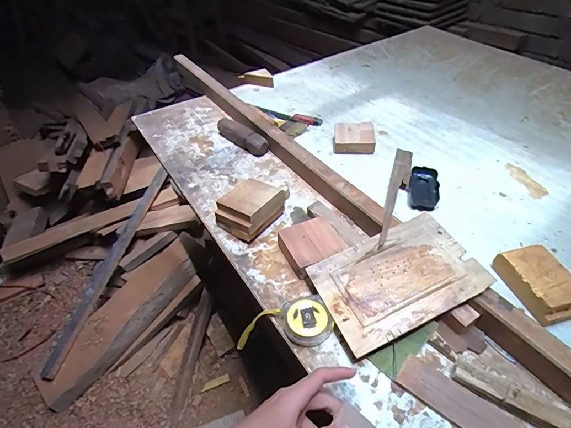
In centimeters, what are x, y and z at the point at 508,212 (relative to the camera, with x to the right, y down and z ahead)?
(42.1, -0.3, 65.4)

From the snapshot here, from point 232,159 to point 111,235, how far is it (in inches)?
38.18

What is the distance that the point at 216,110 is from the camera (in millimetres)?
960

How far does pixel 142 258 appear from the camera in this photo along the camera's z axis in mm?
1373

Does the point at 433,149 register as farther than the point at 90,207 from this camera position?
No

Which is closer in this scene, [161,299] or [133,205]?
[161,299]

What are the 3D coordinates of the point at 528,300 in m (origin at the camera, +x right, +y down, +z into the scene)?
(0.346, 0.123, 0.492)

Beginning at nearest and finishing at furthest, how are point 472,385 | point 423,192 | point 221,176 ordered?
point 472,385
point 423,192
point 221,176

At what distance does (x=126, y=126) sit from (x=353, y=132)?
4.168 ft

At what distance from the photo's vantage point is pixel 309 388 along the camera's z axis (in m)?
0.380

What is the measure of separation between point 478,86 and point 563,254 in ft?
2.071

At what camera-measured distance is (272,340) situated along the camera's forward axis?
46.73 inches

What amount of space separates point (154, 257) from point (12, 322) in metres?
0.639

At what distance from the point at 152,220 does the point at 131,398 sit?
0.650m

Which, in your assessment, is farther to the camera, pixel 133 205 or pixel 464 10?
pixel 464 10

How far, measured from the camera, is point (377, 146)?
32.05 inches

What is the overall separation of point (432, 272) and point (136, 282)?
1.157m

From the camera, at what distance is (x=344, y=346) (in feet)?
1.567

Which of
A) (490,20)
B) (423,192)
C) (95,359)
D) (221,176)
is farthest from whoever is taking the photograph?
(490,20)

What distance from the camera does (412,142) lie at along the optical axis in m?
0.830

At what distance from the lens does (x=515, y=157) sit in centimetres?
76.7

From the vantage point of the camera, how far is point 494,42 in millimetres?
1882

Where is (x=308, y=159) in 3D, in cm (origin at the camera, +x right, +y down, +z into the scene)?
(4.7, -11.4, 71.8)
